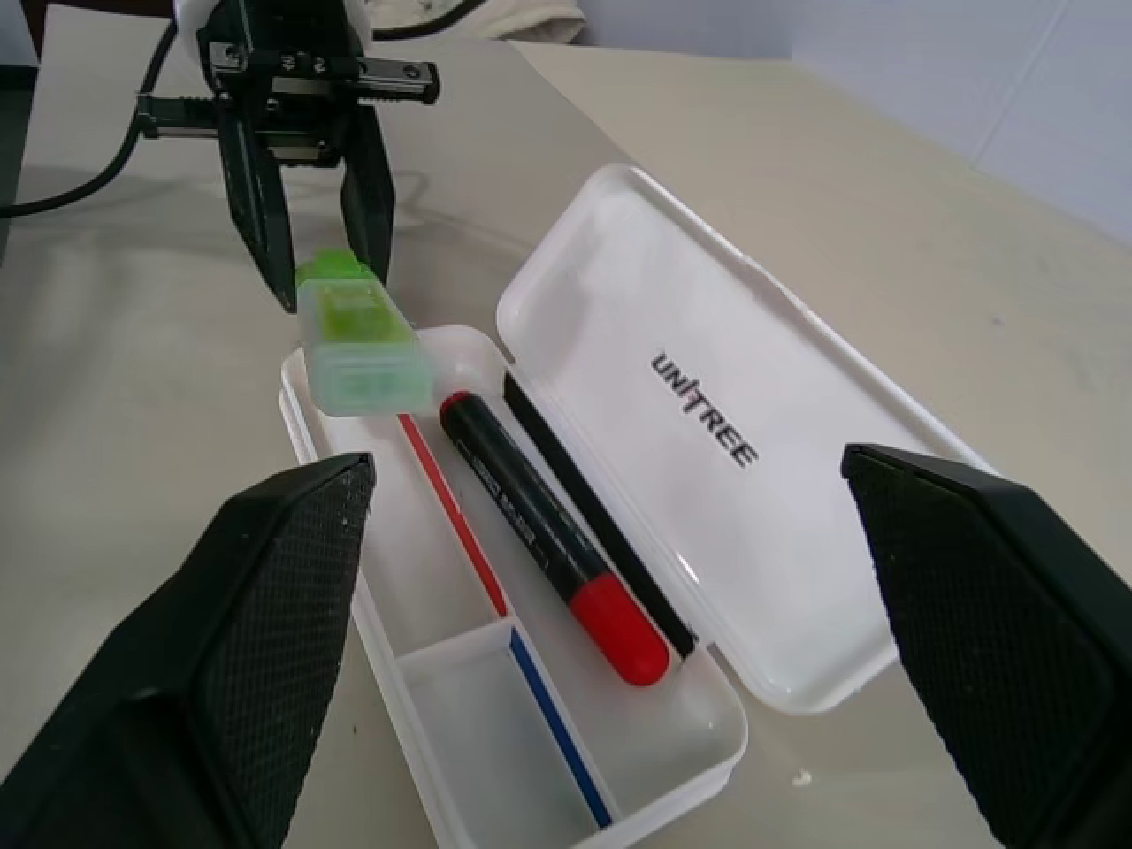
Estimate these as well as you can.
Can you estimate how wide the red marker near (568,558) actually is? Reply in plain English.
For the red marker near (568,558), the width is 0.02m.
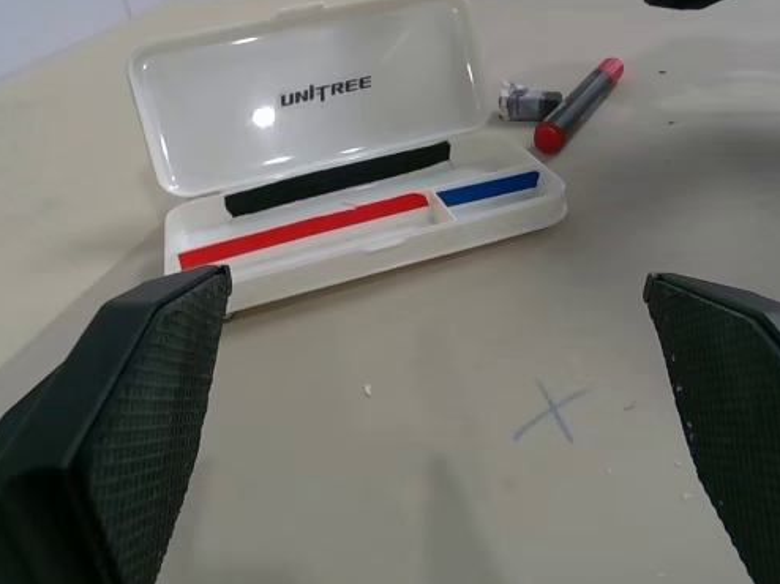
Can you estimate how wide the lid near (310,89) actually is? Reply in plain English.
For the lid near (310,89), the width is 0.08m.
